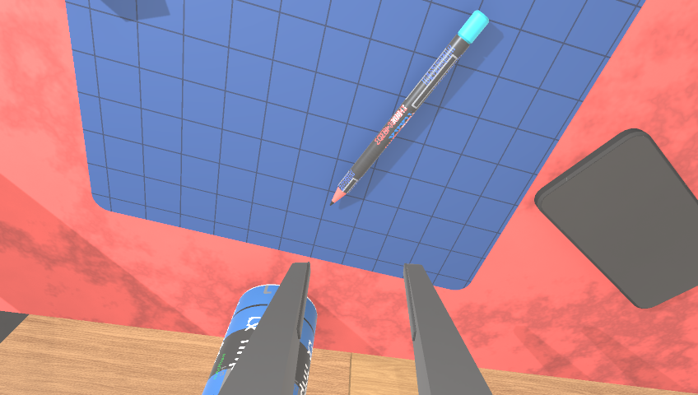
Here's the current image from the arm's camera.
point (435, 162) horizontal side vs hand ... Right
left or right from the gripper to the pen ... Right
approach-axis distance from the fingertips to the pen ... 9 cm
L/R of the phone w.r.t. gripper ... Right
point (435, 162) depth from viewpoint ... 23 cm
